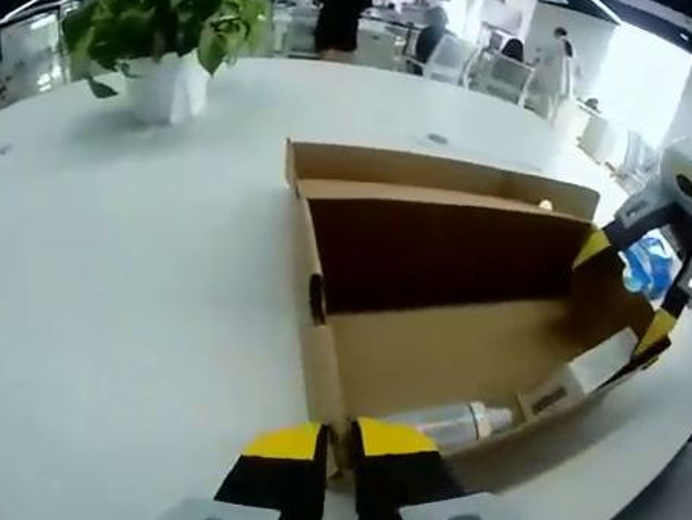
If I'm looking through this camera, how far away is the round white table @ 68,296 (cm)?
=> 20.7cm
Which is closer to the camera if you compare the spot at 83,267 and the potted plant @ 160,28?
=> The spot at 83,267
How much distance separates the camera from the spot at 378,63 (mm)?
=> 2638mm
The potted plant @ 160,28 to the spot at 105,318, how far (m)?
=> 0.385m
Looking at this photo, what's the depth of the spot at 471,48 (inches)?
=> 85.6in
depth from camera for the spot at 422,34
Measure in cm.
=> 219.7cm
